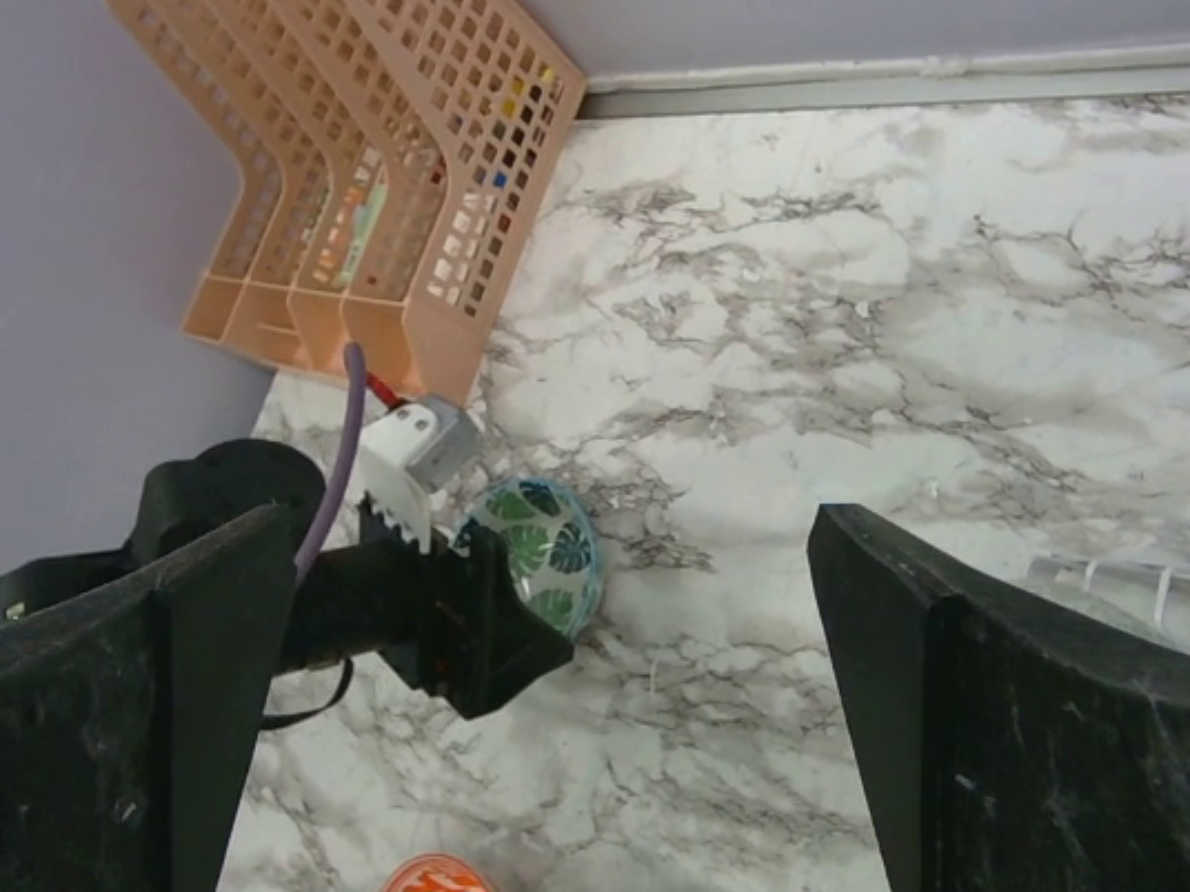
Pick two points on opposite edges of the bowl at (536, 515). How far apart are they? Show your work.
Physical span ≈ 10.2 cm
Edge pixels: (484, 493), (600, 593)
Span in the image = √((600 - 484)² + (593 - 493)²) = 153 px
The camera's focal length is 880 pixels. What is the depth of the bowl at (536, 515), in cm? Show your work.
Distance from the camera = focal length × physical span / span in the image = 880 × 10.2 / 153 = 58.7 cm
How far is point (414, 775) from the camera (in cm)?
62.0
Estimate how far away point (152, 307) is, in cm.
83.2
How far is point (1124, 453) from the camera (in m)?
0.430
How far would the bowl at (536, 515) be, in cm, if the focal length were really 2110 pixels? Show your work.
Distance from the camera = focal length × physical span / span in the image = 2110 × 10.2 / 153 = 140.7 cm
